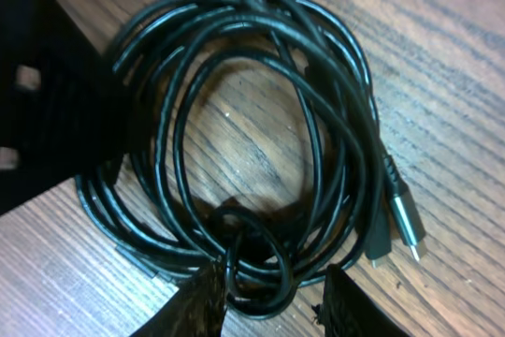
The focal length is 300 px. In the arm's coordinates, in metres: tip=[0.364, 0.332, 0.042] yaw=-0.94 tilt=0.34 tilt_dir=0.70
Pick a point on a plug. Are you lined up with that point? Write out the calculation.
Plug: at (404, 210)
Spot straight below the gripper: (279, 244)
Offset right in the picture ≈ 0.051 m
Offset up in the picture ≈ 0.016 m
Picture right, in the arm's axes = (cos(yaw), sin(yaw)) = (cos(-0.94), sin(-0.94)) = (0.590, -0.808)
Picture up, in the arm's axes = (-sin(yaw), cos(yaw)) = (0.808, 0.590)
Move = offset right * picture right + offset up * picture up = 0.051 * (0.590, -0.808) + 0.016 * (0.808, 0.590) = (0.043, -0.032) m
New position = tip + move = (0.364, 0.332) + (0.043, -0.032) = (0.407, 0.300) m
Distance to move = sqrt(0.043^2 + (-0.032)^2) = 0.054 m
Lined up (within 0.02 m)? 0.054 >= 0.02, so no
